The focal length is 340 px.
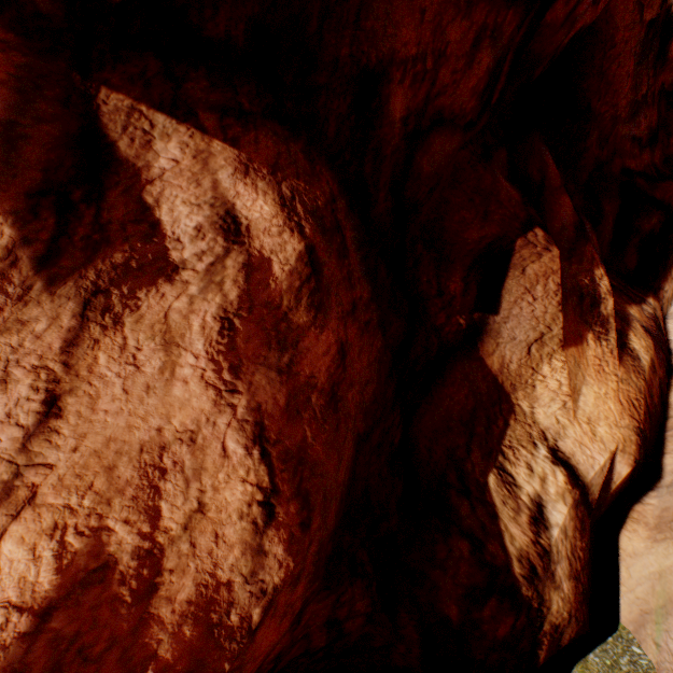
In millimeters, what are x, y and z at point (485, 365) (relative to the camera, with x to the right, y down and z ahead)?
(1759, 344, 4069)

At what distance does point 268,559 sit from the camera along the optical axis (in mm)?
1839

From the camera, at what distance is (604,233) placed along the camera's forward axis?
20.5ft

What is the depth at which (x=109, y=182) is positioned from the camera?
2093 millimetres

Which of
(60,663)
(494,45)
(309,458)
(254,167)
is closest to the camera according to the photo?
(60,663)

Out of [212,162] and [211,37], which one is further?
[211,37]

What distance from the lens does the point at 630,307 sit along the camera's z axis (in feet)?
18.0

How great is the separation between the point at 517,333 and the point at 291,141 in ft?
10.8

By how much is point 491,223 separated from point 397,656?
4650mm

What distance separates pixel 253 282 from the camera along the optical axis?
2328mm

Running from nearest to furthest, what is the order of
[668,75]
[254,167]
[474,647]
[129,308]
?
[129,308]
[254,167]
[474,647]
[668,75]

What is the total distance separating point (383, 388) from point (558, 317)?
2599 millimetres

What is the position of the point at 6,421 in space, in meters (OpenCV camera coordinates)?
(-1.54, 0.40, 1.63)

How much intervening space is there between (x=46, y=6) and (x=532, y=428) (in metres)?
5.52

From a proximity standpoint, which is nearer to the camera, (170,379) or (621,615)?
(170,379)

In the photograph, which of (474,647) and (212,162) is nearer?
(212,162)

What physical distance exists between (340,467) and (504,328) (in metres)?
2.79

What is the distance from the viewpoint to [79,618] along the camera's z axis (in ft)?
4.98

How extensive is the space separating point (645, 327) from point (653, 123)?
618cm

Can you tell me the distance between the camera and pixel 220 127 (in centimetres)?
262

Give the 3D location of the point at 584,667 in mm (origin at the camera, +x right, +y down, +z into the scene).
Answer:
(2864, 3824, 3971)

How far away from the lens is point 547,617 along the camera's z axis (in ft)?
11.3

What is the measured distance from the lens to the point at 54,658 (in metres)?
1.44
